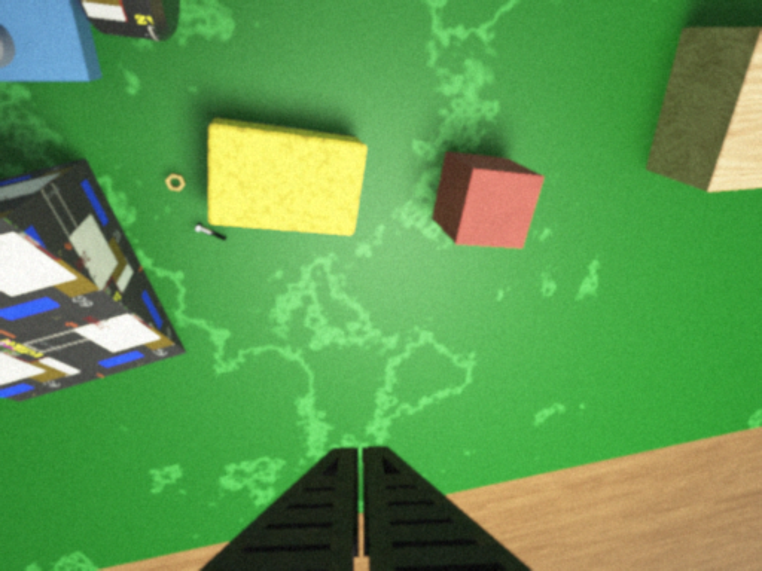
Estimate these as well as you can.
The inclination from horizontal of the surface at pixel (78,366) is 35 deg.
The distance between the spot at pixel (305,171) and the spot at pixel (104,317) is 15cm.
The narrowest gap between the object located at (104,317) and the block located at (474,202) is 21cm.
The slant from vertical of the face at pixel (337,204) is 90 deg.
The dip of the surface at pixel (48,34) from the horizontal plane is 0 deg.
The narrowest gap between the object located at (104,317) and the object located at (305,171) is 6cm.
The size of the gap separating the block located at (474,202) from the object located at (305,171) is 6cm.
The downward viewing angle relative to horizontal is 59 deg.
